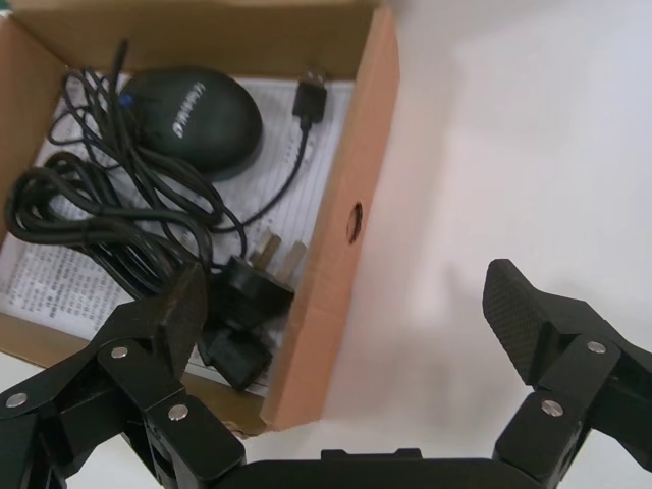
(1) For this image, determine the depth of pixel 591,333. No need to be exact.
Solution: 0.11 m
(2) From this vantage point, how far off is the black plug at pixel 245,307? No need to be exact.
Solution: 0.20 m
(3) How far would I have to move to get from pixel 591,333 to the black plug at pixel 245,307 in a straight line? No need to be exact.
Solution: 0.14 m
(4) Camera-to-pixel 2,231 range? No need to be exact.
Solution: 0.29 m
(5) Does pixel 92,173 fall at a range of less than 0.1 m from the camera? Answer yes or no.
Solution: No
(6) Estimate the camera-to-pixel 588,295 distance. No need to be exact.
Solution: 0.19 m
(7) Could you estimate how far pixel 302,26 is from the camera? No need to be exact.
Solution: 0.22 m
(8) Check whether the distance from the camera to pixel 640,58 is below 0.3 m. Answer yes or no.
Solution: Yes
